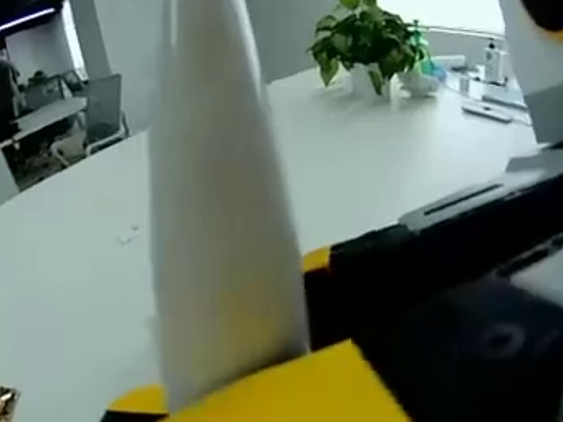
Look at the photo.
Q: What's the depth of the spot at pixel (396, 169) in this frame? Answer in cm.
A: Roughly 67.9 cm.
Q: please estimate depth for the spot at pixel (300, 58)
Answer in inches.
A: Roughly 112.4 in.
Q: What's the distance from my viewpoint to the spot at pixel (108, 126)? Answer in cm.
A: Roughly 194.7 cm.
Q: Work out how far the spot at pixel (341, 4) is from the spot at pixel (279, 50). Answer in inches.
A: Roughly 81.1 in.
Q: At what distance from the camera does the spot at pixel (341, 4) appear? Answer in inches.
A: Roughly 40.8 in.
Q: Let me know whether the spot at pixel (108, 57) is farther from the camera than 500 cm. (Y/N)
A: N.
